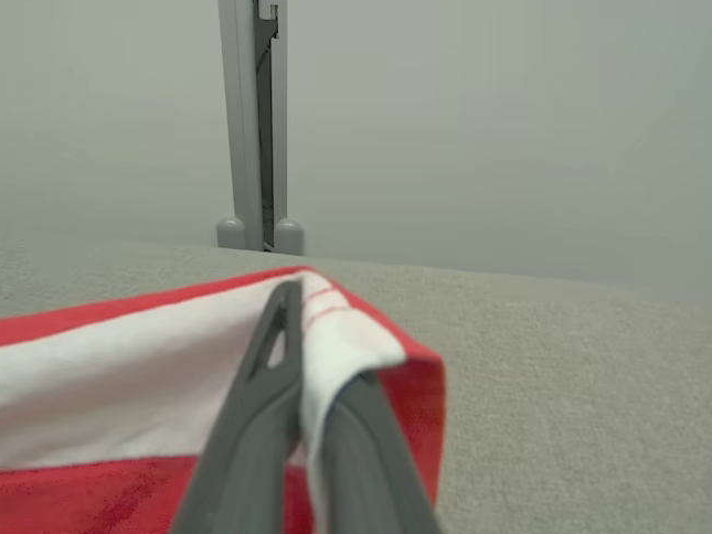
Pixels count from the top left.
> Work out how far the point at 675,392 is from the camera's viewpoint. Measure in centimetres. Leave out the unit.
29.9
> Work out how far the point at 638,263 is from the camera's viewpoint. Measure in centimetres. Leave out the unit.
68.3
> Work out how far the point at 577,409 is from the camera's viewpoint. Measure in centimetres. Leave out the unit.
27.9
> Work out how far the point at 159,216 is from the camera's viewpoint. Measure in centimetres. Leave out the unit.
70.5
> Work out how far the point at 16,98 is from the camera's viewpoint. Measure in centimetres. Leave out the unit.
63.1
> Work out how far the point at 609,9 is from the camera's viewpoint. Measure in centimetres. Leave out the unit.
54.7
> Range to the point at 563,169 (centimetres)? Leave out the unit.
63.3
